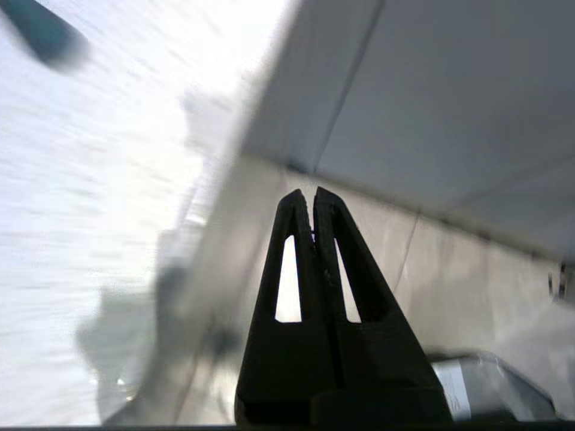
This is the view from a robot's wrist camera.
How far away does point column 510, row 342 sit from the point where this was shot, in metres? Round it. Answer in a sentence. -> Point column 510, row 342 lies at roughly 1.00 metres from the camera.
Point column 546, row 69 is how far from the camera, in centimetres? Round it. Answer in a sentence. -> Point column 546, row 69 lies at roughly 42 centimetres from the camera.
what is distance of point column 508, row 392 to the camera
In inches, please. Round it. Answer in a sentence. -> From the viewpoint of this photo, point column 508, row 392 is 29 inches away.
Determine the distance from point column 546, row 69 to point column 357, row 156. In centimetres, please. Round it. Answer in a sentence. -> distance from point column 546, row 69 to point column 357, row 156 is roughly 39 centimetres
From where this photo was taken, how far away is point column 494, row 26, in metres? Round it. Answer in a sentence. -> Along the camera's viewing axis, point column 494, row 26 is 0.38 metres out.
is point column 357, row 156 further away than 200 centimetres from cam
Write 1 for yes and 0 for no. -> 0
